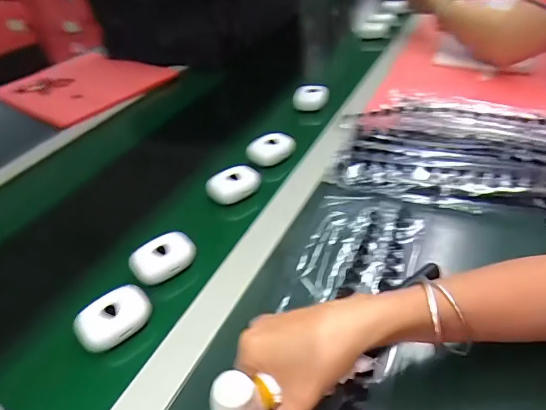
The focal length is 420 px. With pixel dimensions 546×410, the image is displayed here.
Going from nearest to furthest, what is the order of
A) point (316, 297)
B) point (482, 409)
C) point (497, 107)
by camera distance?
point (482, 409)
point (316, 297)
point (497, 107)

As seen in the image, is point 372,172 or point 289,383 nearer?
point 289,383

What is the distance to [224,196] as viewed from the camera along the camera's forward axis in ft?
1.69

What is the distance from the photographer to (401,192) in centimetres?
49.1

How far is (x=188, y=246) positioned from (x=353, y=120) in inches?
12.11

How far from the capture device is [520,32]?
87.4cm

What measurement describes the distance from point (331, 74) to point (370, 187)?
0.80m

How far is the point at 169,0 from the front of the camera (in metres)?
0.79

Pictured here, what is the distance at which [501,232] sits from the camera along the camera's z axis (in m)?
0.46

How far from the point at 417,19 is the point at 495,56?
20.3cm

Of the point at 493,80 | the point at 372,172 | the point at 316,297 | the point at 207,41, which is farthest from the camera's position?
the point at 207,41

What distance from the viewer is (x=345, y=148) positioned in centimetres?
53.1

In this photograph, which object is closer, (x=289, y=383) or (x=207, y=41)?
(x=289, y=383)

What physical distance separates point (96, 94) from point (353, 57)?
0.60 meters

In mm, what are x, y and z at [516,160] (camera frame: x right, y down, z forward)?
(264, -49, 456)

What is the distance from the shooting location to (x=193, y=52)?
855 mm

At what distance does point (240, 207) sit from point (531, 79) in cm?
52.8

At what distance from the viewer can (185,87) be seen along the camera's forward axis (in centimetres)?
89.0

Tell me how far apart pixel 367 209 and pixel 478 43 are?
590mm

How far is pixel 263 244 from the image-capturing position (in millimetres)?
455

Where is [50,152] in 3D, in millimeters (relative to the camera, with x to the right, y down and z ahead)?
(-322, -76, 610)

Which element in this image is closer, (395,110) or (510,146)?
(510,146)

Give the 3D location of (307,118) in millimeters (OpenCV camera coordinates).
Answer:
(57, -145, 708)
